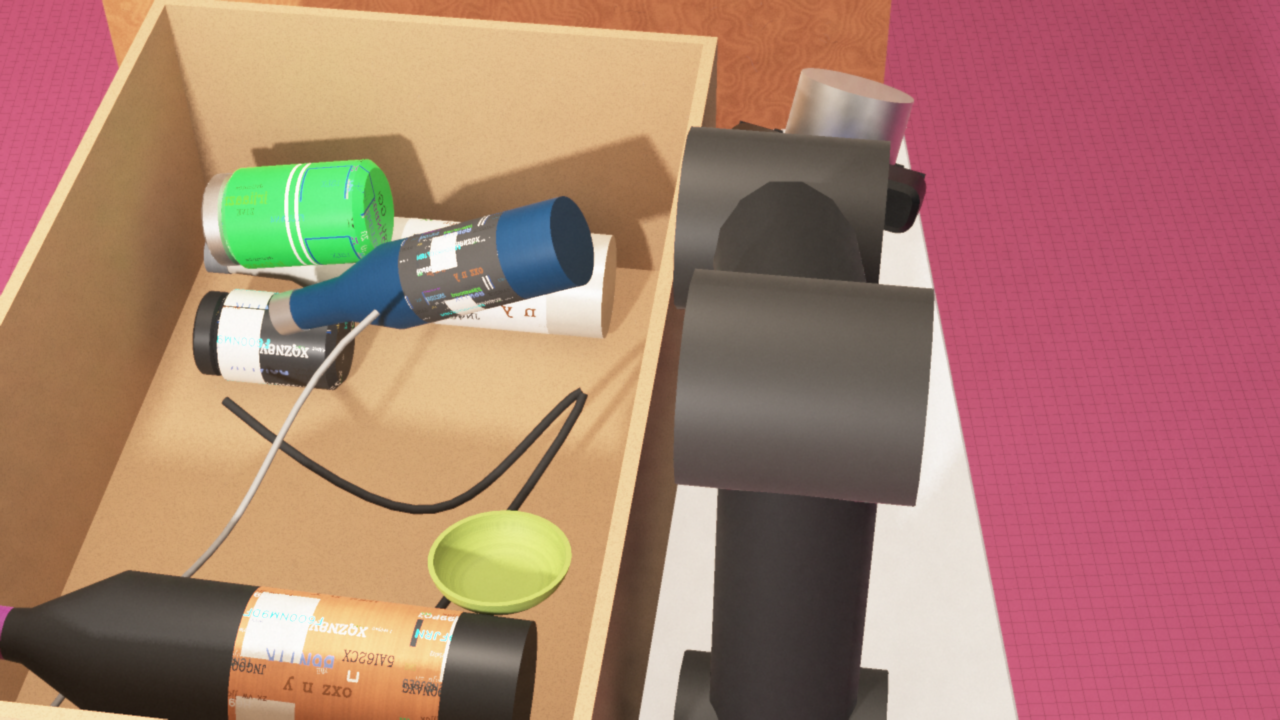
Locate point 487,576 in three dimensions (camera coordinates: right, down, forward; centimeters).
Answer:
(-8.8, 12.5, 116.3)

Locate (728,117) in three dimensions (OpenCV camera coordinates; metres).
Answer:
(0.082, -0.225, 1.862)

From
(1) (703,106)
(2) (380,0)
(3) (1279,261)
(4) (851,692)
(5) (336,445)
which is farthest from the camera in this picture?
(3) (1279,261)

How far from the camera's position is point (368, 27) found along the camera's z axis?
4.622 ft

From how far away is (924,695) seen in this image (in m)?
1.266

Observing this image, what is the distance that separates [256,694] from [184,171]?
533mm

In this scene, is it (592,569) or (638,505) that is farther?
(592,569)

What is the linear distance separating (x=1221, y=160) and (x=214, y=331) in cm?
157.0

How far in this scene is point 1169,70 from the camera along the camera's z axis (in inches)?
106.32

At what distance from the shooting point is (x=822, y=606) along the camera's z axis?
3.280 feet

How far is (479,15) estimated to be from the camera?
177.2 cm

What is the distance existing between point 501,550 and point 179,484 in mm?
321

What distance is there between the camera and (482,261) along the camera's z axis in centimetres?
129.9

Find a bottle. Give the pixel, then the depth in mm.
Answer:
(451, 271), 1309 mm

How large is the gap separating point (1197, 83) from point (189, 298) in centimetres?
161.8

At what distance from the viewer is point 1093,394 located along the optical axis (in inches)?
89.97

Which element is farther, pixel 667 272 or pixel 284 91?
pixel 284 91

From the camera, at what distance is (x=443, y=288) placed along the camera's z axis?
1.315 meters
